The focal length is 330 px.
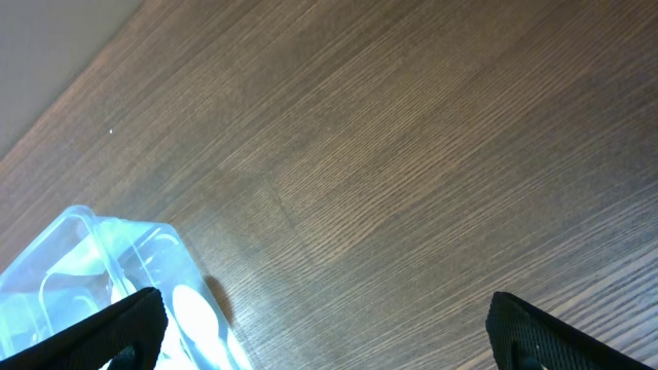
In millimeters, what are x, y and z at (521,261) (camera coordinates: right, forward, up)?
(145, 245, -58)

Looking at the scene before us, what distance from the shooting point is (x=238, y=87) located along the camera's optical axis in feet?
1.13

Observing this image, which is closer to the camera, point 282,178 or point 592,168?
point 592,168

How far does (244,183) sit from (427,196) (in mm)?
173

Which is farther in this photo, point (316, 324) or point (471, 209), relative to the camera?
point (316, 324)

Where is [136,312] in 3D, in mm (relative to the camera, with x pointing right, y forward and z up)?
(-46, 81, -32)

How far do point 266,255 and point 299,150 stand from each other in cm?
10.2

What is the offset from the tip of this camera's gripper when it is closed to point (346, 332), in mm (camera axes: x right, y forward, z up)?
(18, 184, -90)

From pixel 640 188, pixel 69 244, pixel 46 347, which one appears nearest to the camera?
pixel 46 347

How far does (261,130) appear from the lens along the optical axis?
33.0cm

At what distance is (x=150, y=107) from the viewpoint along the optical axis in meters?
0.38

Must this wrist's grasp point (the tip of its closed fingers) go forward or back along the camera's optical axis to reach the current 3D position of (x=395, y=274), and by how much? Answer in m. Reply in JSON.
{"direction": "forward", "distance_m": 0.177}

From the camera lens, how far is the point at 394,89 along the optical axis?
29.2cm

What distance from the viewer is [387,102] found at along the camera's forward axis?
293mm

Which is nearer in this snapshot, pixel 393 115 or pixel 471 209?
pixel 471 209

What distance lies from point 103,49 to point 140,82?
85 mm

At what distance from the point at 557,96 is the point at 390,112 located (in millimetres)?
127

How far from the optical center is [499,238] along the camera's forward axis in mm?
252

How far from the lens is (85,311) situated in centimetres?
35.5

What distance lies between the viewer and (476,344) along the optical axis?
247mm

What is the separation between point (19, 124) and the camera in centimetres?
43.9

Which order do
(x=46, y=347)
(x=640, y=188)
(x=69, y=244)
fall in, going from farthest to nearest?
(x=69, y=244) > (x=640, y=188) > (x=46, y=347)

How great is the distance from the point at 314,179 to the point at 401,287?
11.9 centimetres

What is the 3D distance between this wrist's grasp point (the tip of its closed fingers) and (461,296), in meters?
0.20

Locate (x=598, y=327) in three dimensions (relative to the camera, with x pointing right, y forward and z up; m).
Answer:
(0.186, 0.225, -0.098)

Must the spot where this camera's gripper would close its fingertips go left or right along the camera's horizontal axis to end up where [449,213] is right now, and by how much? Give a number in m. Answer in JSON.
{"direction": "right", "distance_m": 0.099}

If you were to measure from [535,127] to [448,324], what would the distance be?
0.539ft
